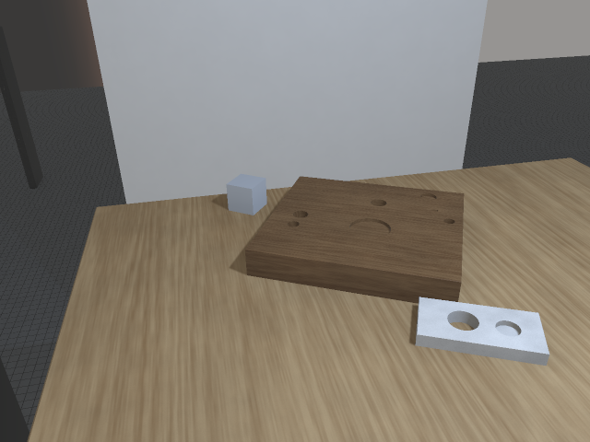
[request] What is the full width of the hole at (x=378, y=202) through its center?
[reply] 1.9 cm
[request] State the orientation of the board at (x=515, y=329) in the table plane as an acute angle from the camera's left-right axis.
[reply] 14 degrees
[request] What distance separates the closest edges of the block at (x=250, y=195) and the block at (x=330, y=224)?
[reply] 3.8 cm
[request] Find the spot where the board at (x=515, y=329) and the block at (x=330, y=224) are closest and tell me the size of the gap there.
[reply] 0.5 cm
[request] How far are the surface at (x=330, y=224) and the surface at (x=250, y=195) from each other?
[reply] 13.0 cm
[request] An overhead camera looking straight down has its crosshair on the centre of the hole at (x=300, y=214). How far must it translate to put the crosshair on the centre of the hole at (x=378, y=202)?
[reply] 9.9 cm
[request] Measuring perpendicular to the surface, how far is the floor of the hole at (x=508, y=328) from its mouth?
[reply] 0.6 cm
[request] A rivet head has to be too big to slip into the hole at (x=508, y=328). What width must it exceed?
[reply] 2.1 cm
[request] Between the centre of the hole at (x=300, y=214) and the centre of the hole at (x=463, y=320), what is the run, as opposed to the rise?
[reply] 22.2 cm
